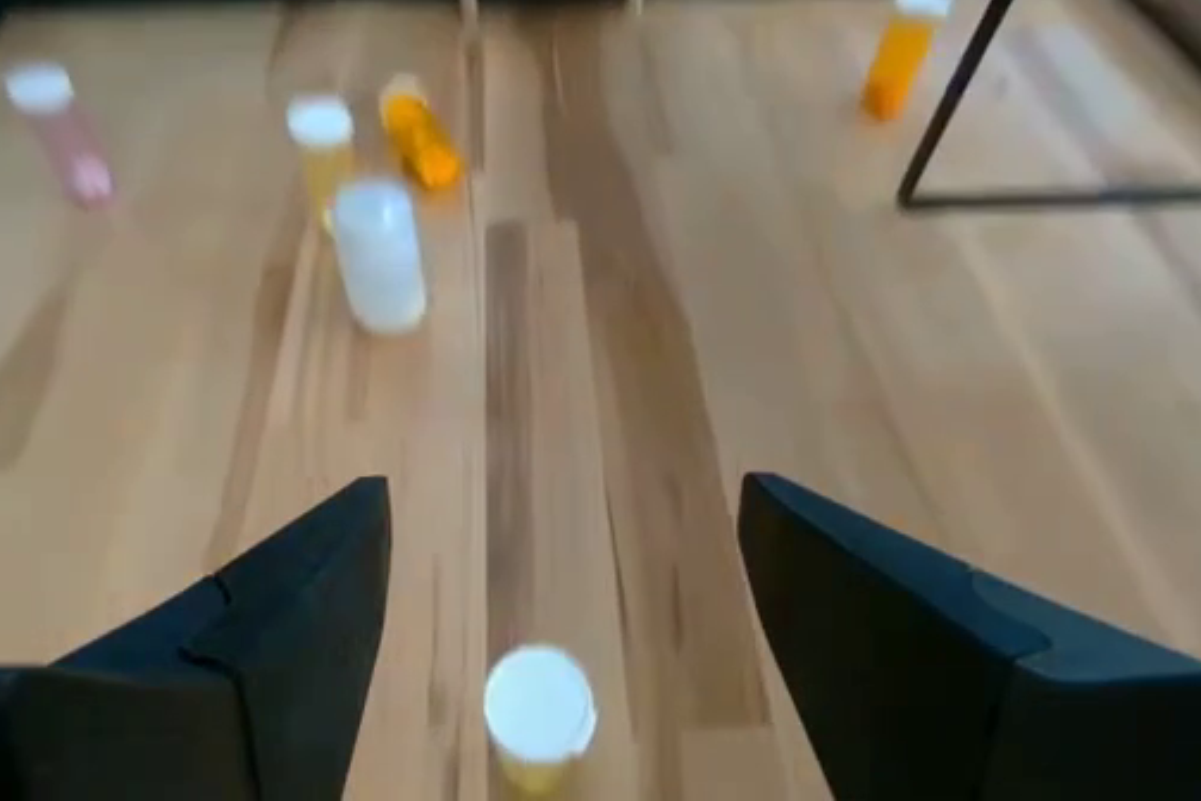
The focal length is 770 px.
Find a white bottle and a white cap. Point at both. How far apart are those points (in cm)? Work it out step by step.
White bottle: pixel (375, 208), depth ~ 29.1 cm
White cap: pixel (322, 129), depth ~ 32.5 cm
Difference in the image plane ~ 4.9 cm
Depth difference = 32.5 - 29.1 = 3.4 cm
Distance = sqrt(difference in the image plane**2 + depth difference**2) = sqrt(4.9**2 + 3.4**2) = 6.0 cm
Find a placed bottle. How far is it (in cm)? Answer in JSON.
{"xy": [418, 134], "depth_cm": 39.6}
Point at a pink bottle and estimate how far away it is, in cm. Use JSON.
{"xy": [41, 89], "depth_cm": 34.8}
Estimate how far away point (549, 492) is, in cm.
28.8
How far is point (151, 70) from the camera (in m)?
0.465
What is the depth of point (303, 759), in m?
0.072
